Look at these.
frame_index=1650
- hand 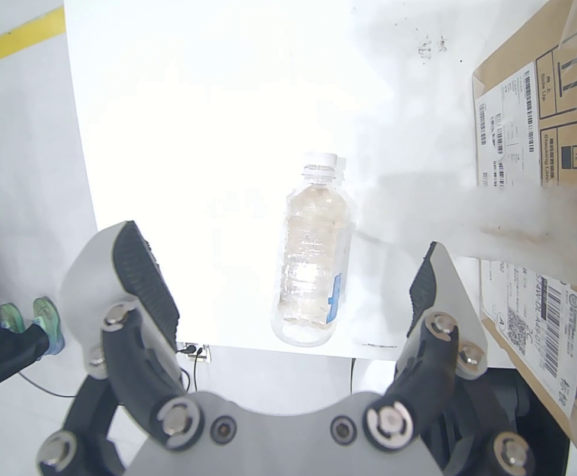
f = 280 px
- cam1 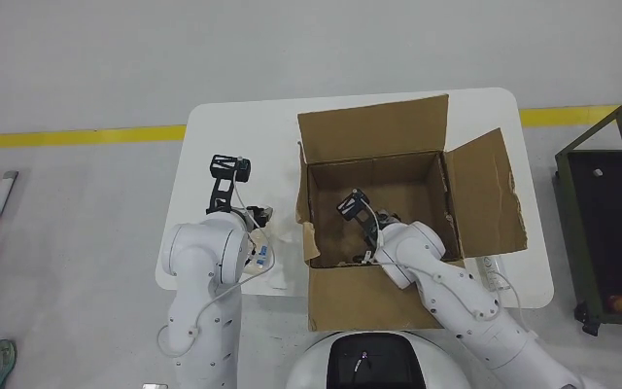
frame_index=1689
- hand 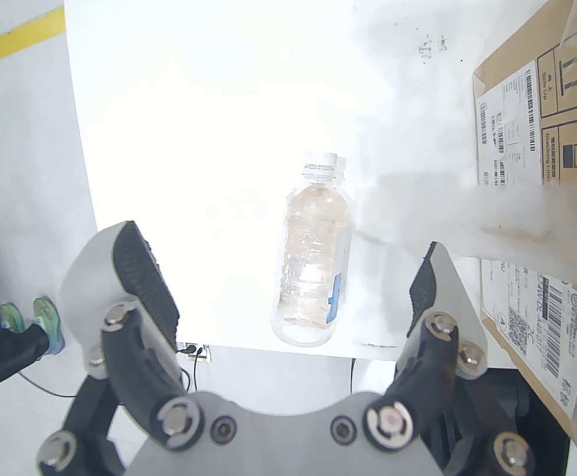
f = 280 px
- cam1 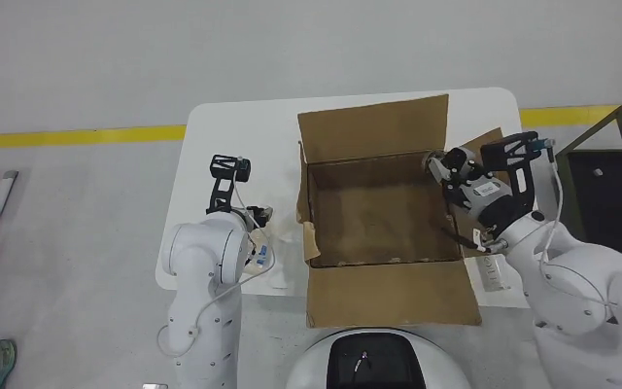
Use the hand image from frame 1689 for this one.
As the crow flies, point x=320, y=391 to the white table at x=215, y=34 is 1.117 metres.
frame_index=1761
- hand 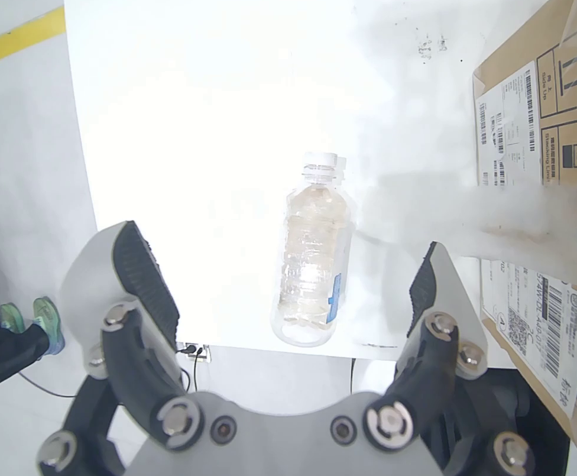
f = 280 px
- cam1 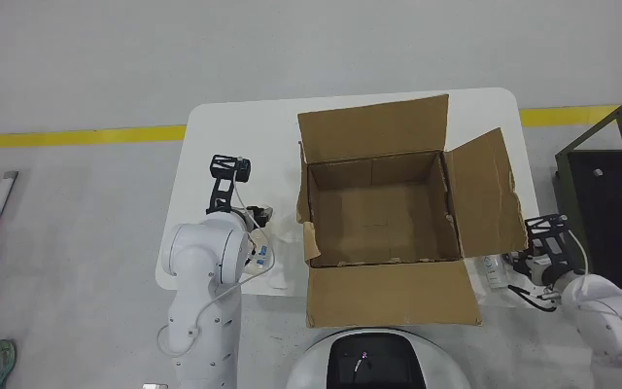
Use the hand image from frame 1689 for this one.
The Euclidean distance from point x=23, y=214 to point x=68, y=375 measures 0.821 metres.
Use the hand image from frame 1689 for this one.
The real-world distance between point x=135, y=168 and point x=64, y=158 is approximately 1.088 metres.
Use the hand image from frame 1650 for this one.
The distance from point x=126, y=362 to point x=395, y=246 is 0.264 metres.
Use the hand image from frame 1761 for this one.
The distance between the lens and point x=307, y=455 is 0.057 metres.
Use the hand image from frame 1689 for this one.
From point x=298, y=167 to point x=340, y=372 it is 0.932 metres.
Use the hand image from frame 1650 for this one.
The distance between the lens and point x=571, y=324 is 0.137 metres.
